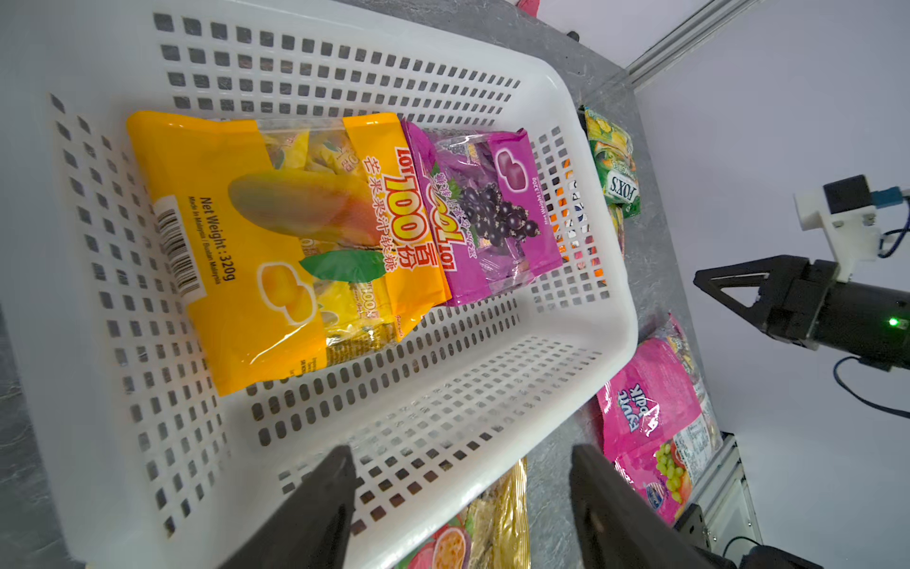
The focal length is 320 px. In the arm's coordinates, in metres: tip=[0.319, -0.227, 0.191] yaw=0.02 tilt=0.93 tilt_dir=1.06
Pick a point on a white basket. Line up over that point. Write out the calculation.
White basket: pixel (622, 315)
Spot straight below the gripper: (325, 415)
Gap right in the image: about 0.235 m
Gap up in the image: about 0.077 m
Image right, in the arm's axes = (cos(yaw), sin(yaw)) = (cos(0.02), sin(0.02)) = (1.000, 0.020)
Image up, in the arm's axes = (-sin(yaw), cos(yaw)) = (-0.020, 1.000)
Move = gap right * image right + gap up * image up = 0.235 * (1.000, 0.020) + 0.077 * (-0.020, 1.000) = (0.233, 0.082) m
Target = tip + move = (0.319, -0.227) + (0.233, 0.082) = (0.552, -0.145) m
Distance to move = sqrt(0.233^2 + 0.082^2) = 0.247 m
Lined up to begin with (within 0.02 m)? 0.247 >= 0.02, so no
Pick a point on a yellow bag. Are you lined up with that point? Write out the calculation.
Yellow bag: pixel (275, 246)
Spot straight below the gripper: (325, 415)
Gap right in the image: about -0.050 m
Gap up in the image: about 0.085 m
Image right, in the arm's axes = (cos(yaw), sin(yaw)) = (cos(0.02), sin(0.02)) = (1.000, 0.020)
Image up, in the arm's axes = (-sin(yaw), cos(yaw)) = (-0.020, 1.000)
Move = gap right * image right + gap up * image up = -0.050 * (1.000, 0.020) + 0.085 * (-0.020, 1.000) = (-0.052, 0.084) m
Target = tip + move = (0.319, -0.227) + (-0.052, 0.084) = (0.267, -0.143) m
Distance to move = sqrt((-0.052)^2 + 0.084^2) = 0.099 m
Lined up (within 0.02 m)? 0.099 >= 0.02, so no
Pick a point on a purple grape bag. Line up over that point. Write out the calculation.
Purple grape bag: pixel (492, 216)
Spot straight below the gripper: (325, 415)
Gap right in the image: about 0.104 m
Gap up in the image: about 0.148 m
Image right, in the arm's axes = (cos(yaw), sin(yaw)) = (cos(0.02), sin(0.02)) = (1.000, 0.020)
Image up, in the arm's axes = (-sin(yaw), cos(yaw)) = (-0.020, 1.000)
Move = gap right * image right + gap up * image up = 0.104 * (1.000, 0.020) + 0.148 * (-0.020, 1.000) = (0.101, 0.150) m
Target = tip + move = (0.319, -0.227) + (0.101, 0.150) = (0.420, -0.077) m
Distance to move = sqrt(0.101^2 + 0.150^2) = 0.181 m
Lined up to begin with (within 0.02 m)? 0.181 >= 0.02, so no
